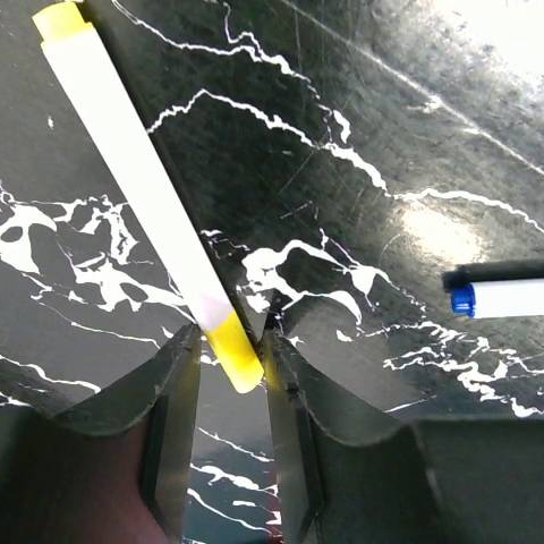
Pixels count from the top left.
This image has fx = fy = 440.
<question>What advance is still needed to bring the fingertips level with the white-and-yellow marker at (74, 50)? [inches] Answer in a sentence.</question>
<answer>The approach depth from the fingertips to the white-and-yellow marker at (74, 50) is about 1in.</answer>
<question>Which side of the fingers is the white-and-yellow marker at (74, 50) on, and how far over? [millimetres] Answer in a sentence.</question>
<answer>The off-center distance of the white-and-yellow marker at (74, 50) from the gripper centerline is 36mm to the left.</answer>
